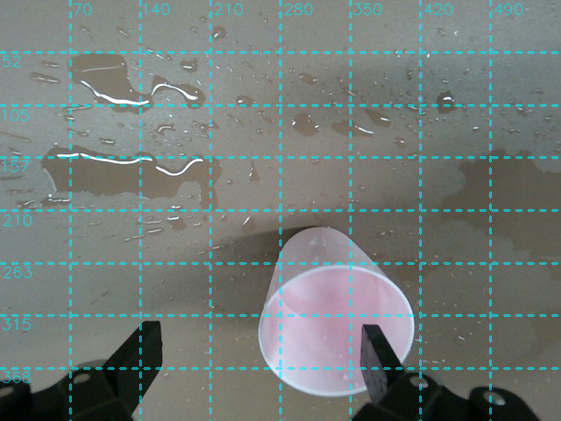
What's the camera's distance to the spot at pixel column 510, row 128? approx. 219mm
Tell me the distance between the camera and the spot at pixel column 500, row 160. approx. 226mm
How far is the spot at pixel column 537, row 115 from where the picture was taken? approx. 217mm
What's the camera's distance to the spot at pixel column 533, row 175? approx. 229mm
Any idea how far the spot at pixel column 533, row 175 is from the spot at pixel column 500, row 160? approx. 28mm
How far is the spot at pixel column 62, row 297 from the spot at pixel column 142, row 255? approx. 74mm
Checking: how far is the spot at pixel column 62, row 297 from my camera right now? approx. 255mm
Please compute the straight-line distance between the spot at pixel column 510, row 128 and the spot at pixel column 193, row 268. approx. 236mm
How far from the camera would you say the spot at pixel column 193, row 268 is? approx. 248mm
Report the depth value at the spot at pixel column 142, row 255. approx. 245mm
